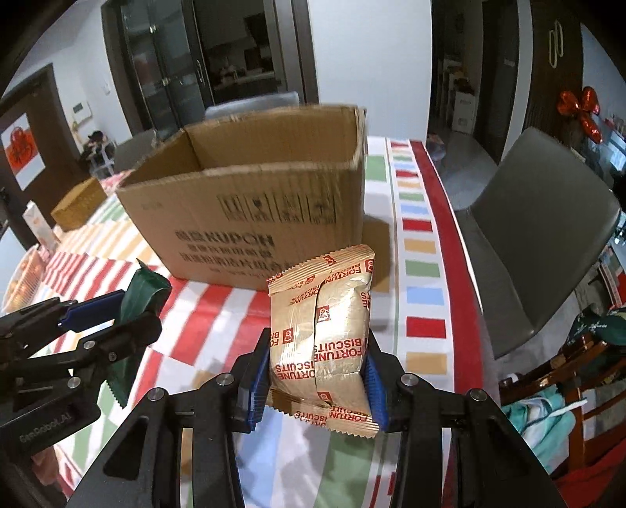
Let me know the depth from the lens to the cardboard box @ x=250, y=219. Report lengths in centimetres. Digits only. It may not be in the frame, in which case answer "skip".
16.4
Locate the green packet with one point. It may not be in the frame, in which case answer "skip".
x=143, y=291
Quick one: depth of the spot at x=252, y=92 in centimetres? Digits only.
256.5
